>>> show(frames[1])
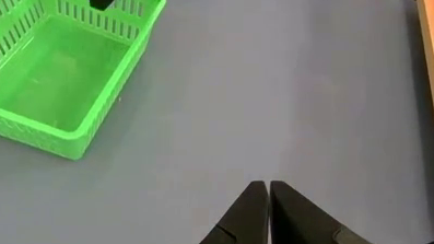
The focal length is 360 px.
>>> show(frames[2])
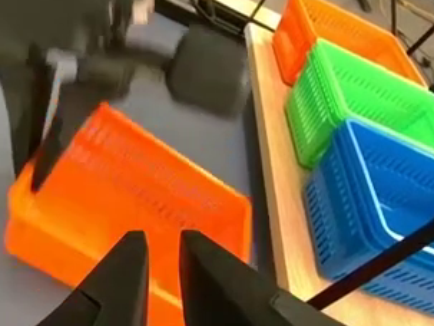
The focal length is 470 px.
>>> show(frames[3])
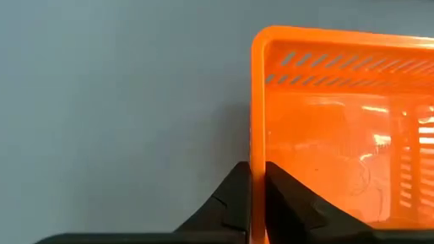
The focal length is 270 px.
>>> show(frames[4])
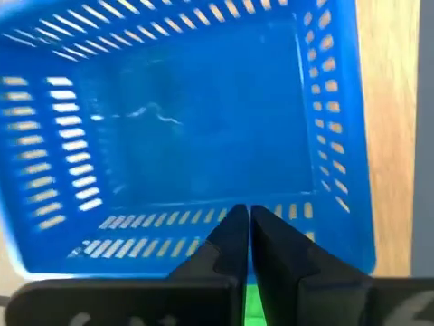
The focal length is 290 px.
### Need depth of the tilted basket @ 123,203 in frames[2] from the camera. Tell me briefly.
Estimated at 31.9 centimeters.

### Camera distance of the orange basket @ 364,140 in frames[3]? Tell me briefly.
Depth: 16.1 centimeters.

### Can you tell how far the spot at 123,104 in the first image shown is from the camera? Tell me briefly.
Depth: 29.3 centimeters.

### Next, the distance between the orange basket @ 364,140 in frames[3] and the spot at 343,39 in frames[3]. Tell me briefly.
Estimated: 8.5 centimeters.

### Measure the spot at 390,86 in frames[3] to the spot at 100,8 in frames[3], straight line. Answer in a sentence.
My estimate is 16.9 centimeters.

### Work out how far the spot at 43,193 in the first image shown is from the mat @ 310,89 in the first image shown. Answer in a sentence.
They're about 24.7 centimeters apart.

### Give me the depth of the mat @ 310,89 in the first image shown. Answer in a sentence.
I'd estimate 35.1 centimeters.

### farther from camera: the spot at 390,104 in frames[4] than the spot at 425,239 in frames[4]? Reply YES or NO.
NO

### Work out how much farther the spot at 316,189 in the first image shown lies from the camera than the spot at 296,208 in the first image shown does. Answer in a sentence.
My estimate is 20.2 centimeters.

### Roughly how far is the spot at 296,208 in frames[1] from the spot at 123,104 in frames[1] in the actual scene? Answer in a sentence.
That's roughly 23.2 centimeters.

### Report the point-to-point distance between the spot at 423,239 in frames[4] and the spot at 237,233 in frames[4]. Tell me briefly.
~18.3 centimeters

